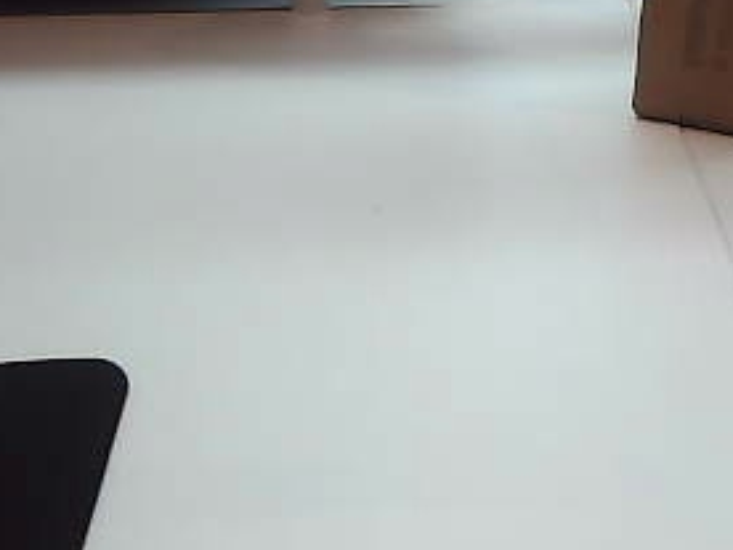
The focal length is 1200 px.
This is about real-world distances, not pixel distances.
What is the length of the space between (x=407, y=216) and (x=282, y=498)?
18.3cm

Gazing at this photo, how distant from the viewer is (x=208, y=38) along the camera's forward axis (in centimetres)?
72.2

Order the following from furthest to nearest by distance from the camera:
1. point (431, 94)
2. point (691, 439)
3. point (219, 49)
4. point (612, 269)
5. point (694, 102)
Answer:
1. point (219, 49)
2. point (431, 94)
3. point (694, 102)
4. point (612, 269)
5. point (691, 439)

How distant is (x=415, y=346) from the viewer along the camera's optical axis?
0.419 metres

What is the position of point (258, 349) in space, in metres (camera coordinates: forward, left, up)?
(0.423, 0.037, -0.026)

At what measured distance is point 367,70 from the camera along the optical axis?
66.5 centimetres

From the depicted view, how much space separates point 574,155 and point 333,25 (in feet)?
0.766

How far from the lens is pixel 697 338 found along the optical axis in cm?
41.1

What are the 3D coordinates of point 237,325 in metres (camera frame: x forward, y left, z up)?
(0.439, 0.046, -0.018)

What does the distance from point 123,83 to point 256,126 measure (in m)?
0.099

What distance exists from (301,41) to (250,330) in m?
0.316

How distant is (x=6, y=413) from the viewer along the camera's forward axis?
39.6 cm

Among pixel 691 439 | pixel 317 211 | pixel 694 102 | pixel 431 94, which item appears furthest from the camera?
pixel 431 94

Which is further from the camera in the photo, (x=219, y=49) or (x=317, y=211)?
(x=219, y=49)

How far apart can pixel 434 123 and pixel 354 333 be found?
0.196 meters

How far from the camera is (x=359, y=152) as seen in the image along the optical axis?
56.7 cm

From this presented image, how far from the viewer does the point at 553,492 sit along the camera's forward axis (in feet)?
1.132

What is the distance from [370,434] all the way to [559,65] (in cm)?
34.0

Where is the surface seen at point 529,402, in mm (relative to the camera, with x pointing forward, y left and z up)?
(386, -53, -41)

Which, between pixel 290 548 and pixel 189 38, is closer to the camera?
pixel 290 548

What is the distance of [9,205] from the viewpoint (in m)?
0.538

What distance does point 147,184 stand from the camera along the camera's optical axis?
1.803ft

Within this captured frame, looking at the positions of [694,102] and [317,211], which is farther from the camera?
[694,102]
